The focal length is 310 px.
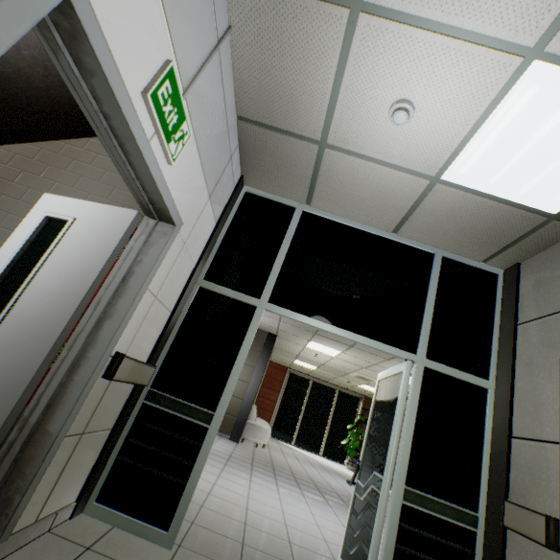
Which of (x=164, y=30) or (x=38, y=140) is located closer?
(x=164, y=30)

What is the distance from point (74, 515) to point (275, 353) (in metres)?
11.1

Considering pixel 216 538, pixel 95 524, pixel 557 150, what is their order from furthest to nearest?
pixel 216 538, pixel 95 524, pixel 557 150

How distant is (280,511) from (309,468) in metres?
5.56

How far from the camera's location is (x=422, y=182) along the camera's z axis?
267cm

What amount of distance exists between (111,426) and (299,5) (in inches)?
124

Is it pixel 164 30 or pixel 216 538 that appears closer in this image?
pixel 164 30

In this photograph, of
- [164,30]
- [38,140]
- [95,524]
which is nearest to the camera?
[164,30]

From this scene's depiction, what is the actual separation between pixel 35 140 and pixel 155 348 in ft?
9.33

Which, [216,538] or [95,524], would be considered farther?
[216,538]

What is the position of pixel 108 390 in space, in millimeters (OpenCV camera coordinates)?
(-1199, 776, 2141)

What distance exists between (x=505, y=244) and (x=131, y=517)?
4012 mm

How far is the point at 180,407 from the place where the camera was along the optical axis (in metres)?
2.64

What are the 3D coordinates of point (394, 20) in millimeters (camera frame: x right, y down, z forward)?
(650, -1473, 1758)

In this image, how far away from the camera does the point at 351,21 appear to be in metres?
1.83

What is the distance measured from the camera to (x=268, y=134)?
2773 mm

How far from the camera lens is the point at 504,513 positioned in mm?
2249

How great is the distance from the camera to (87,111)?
143 cm

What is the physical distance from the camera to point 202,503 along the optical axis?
3.34m

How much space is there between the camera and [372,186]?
2898 mm

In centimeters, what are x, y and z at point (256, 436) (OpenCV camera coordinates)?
(-71, 471, 916)

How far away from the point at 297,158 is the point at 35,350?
2504 mm

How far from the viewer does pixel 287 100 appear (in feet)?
7.90
